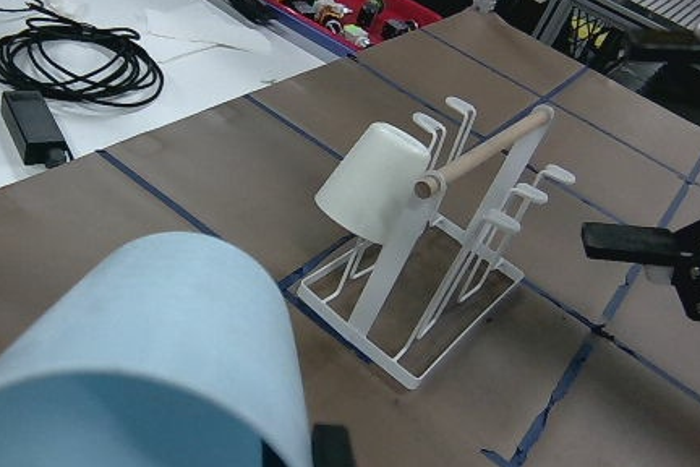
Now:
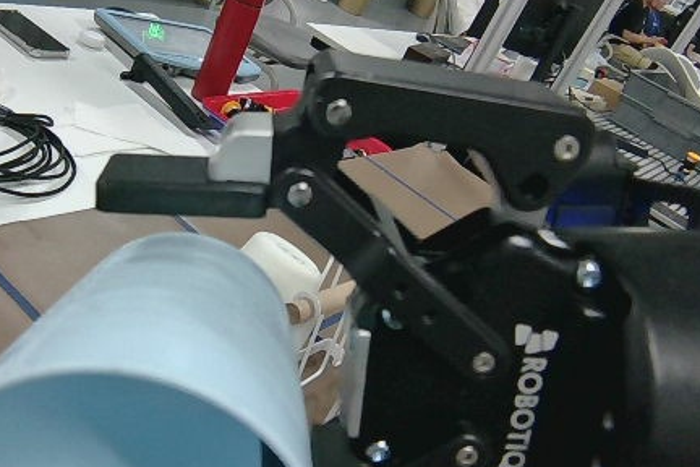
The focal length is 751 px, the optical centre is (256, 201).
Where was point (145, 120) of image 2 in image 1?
[209, 19]
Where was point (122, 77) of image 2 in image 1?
out of view
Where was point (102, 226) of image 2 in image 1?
[212, 128]
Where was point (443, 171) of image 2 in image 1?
[494, 34]
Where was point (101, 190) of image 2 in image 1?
moved
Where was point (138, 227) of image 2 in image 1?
[243, 126]
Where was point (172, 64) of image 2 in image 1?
out of view
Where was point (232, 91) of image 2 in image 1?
out of view
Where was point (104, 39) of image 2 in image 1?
out of view
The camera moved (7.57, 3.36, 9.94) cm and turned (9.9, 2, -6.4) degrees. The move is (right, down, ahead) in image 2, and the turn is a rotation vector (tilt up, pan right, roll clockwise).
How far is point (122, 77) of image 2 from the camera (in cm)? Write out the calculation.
Same point in image 1: out of view, so can't triangulate
Depth ≈ 129.6 cm
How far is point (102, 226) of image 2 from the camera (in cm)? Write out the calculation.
Same point in image 1: (212, 128)
Lens distortion: small
Corrected for the turn = (212, 128) rotated by (-9.9, -2, 6.4) degrees = (187, 252)
Parallax in x = 187 - 102 = 85 px
Pixels from centre = 187 - 256 = -69 px
Depth = (focal length × move right - pixels from centre × move ahead) / parallax = (751 × 7.57 - (-69) × 9.94) / 85 = (5685.07 - (-685.86)) / 85 = 6370.93 / 85 = 75.0 cm
